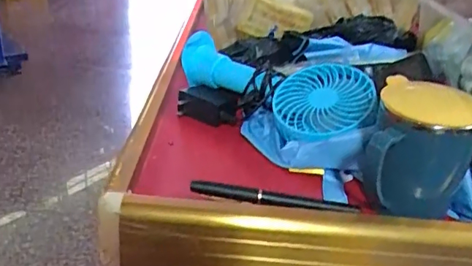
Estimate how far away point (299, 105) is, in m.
0.505
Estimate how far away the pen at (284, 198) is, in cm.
42.5
